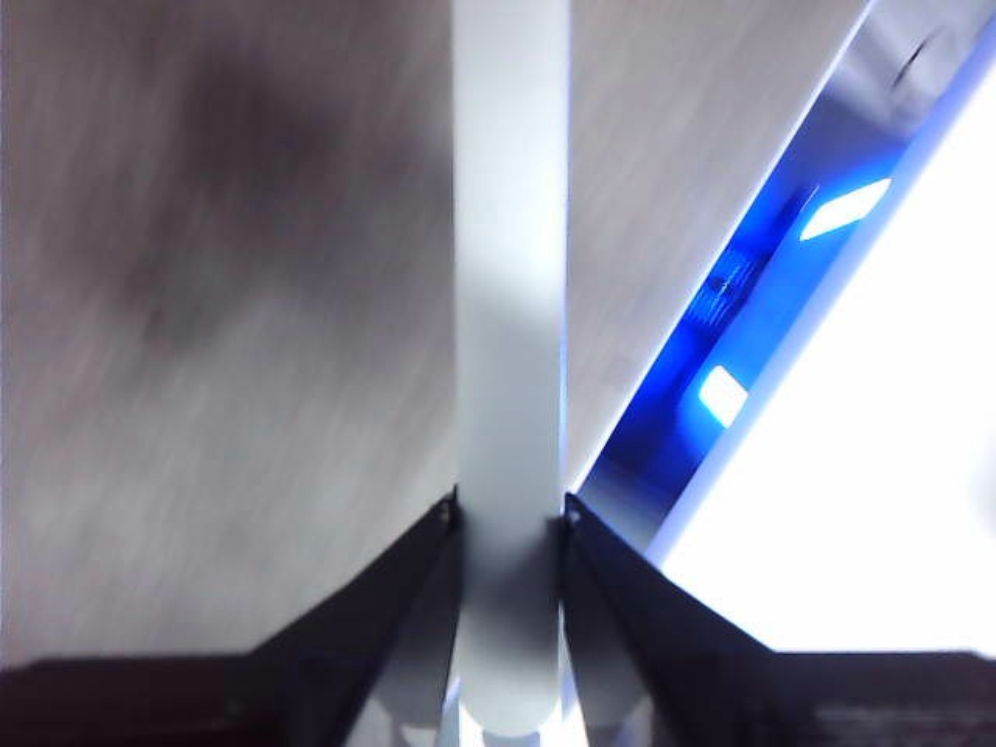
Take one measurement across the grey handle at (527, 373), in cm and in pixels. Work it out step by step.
True size ≈ 1.7 cm
Endpoints: (459, 373), (566, 373)
Size in pixels = 566 - 459 = 107 px
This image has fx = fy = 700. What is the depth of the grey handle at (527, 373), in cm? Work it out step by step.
Depth = focal length × true size / size in pixels = 700 × 1.7 / 107 = 11.1 cm
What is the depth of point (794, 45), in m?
0.22
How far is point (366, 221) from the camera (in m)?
0.23
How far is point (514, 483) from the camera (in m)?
0.11
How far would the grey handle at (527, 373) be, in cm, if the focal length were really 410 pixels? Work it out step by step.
Depth = focal length × true size / size in pixels = 410 × 1.7 / 107 = 6.5 cm
